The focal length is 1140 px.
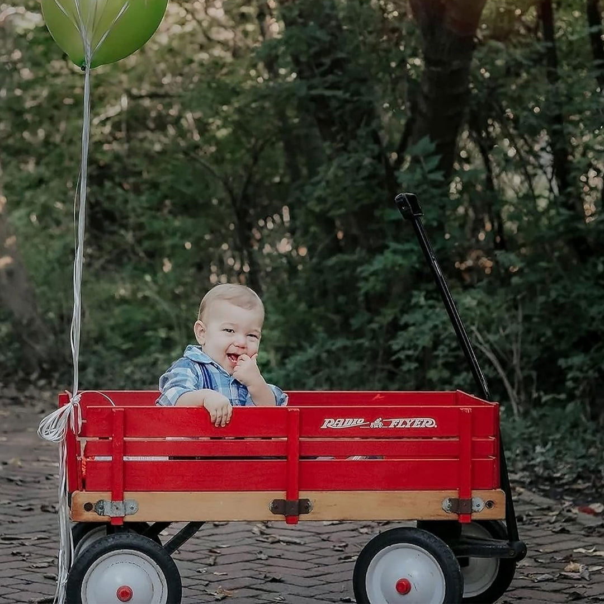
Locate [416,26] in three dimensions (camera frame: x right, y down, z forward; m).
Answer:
(0.95, -2.28, 9.41)

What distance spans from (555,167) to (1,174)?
27.1 feet

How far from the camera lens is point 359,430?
389 cm

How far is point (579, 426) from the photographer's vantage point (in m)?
8.37

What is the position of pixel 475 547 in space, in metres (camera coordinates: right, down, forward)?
(0.61, 0.87, 4.03)

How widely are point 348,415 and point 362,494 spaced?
273 mm

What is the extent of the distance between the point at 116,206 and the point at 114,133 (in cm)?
97

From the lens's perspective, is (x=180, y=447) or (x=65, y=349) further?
(x=65, y=349)

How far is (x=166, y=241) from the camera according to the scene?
14.0 meters

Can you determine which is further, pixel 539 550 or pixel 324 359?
pixel 324 359

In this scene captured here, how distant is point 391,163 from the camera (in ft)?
32.9

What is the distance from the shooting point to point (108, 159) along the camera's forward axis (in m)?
15.0

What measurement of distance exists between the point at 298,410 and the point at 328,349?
7.00 metres

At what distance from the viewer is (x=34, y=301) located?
1355cm

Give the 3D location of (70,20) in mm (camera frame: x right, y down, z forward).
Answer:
(-884, -1074, 4340)

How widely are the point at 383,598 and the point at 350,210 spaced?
6530 mm

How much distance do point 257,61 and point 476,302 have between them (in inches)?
140

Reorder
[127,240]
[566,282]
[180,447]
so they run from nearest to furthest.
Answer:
[180,447] < [566,282] < [127,240]

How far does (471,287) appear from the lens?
9.84 meters

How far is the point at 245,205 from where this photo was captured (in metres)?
13.2

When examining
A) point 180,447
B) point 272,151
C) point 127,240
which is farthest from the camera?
point 127,240

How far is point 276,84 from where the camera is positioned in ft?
34.4

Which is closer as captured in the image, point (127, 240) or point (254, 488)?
point (254, 488)
